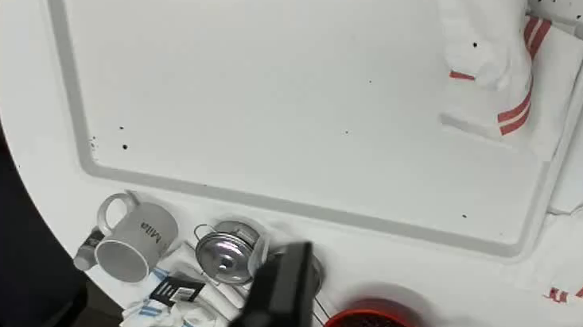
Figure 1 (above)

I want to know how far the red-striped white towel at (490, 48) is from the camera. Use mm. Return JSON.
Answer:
{"value_mm": 596}
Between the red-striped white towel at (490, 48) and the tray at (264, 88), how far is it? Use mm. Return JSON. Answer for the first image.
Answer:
{"value_mm": 286}
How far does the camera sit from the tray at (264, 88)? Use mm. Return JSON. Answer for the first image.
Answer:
{"value_mm": 751}
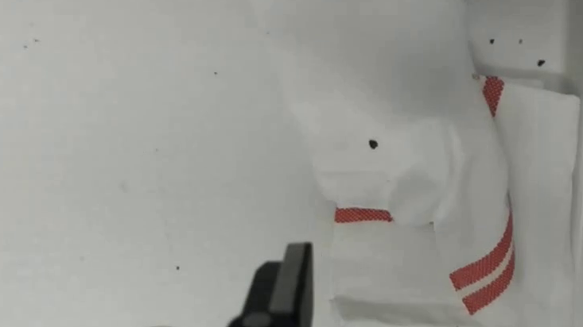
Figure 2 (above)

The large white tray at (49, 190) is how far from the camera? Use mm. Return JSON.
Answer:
{"value_mm": 336}
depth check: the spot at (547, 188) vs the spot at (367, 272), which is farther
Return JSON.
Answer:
{"value": "spot at (367, 272)"}
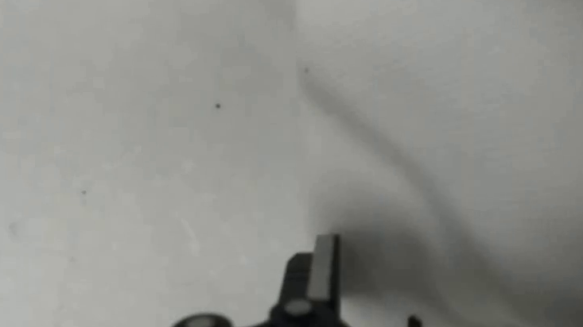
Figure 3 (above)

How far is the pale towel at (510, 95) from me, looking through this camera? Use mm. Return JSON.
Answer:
{"value_mm": 133}
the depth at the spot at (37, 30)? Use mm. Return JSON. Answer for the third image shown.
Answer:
{"value_mm": 193}
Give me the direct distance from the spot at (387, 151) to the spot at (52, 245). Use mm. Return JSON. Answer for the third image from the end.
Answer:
{"value_mm": 1002}
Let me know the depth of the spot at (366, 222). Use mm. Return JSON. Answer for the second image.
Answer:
{"value_mm": 338}
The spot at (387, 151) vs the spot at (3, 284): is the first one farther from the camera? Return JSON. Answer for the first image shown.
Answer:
{"value": false}
